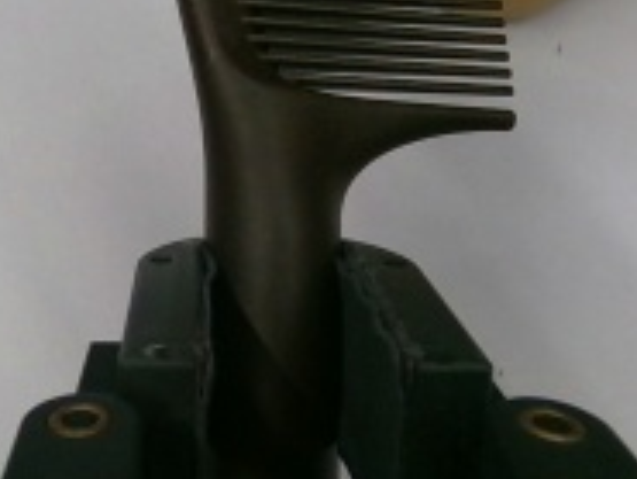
[request] Please determine how far apart the spot at pixel (404, 167) and the spot at pixel (325, 342) are. (in centimetres)
[reply] 13.5 centimeters
[request] Please tell me the depth of the spot at pixel (325, 342) as seen from the camera. (in centimetres)
[reply] 8.8 centimeters
[request] Along the viewing direction, how far away is the spot at pixel (394, 370)? (in centimetres)
[reply] 7.2 centimeters
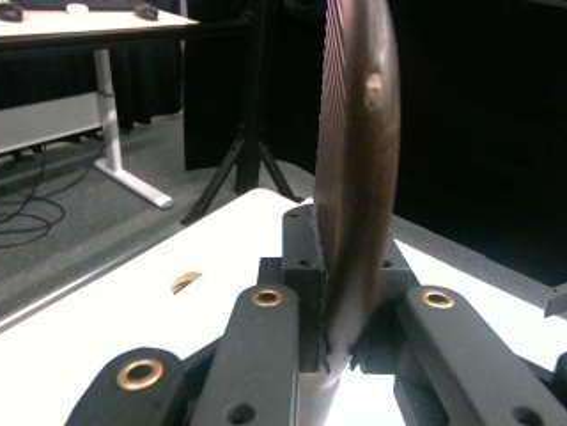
[request] Please determine how far apart the spot at pixel (452, 350) and the spot at pixel (183, 192) are. (in centimetres)
[reply] 178.6 centimeters
[request] Please tell me the depth of the spot at pixel (358, 359) as seen from the camera. (in centimetres)
[reply] 8.3 centimeters
[request] Along the viewing direction, how far away is the spot at pixel (54, 339)? (in centimetres)
[reply] 39.1 centimeters
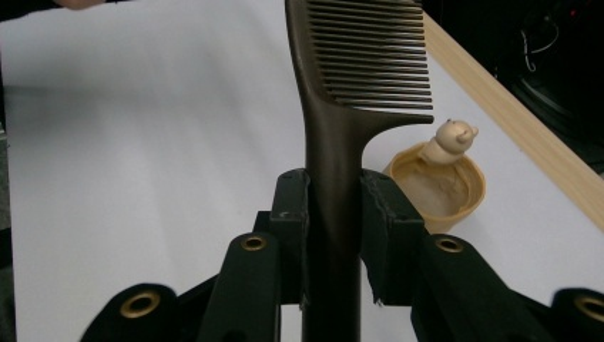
[request] Please determine how far apart the spot at pixel (281, 144) and the spot at pixel (163, 157) are. (in centimetres)
[reply] 11.7 centimeters
[request] Please tell me the depth of the spot at pixel (522, 66) as seen from the camera. (in centimetres)
[reply] 129.9 centimeters
[request] Along the viewing direction, how far away is the spot at pixel (281, 144)? (in centimetres)
[reply] 32.6 centimeters
